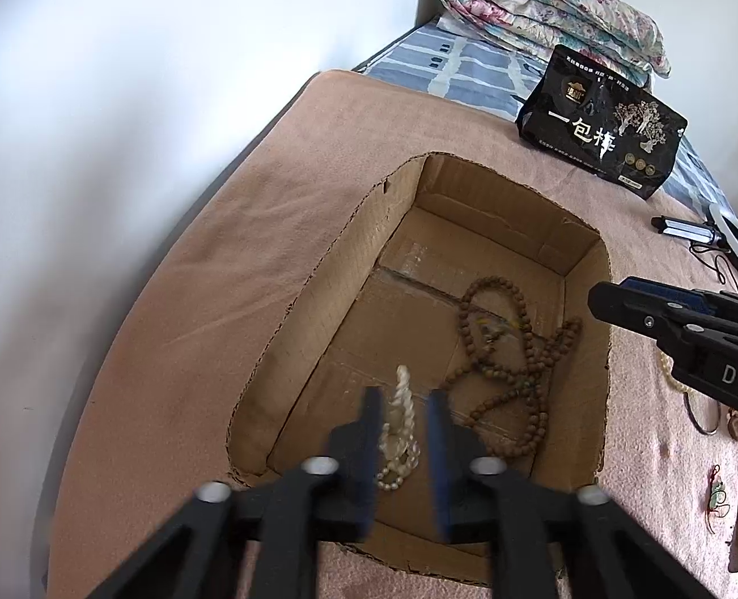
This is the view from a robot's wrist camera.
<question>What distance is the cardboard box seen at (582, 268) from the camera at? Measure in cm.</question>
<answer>24.9 cm</answer>
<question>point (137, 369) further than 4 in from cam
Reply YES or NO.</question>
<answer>YES</answer>
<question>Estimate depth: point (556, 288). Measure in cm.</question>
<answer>27.1 cm</answer>
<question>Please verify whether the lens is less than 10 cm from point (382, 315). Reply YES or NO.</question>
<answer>NO</answer>
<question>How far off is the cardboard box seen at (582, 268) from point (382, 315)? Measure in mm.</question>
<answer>170 mm</answer>
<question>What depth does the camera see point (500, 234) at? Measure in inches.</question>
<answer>11.2 in</answer>
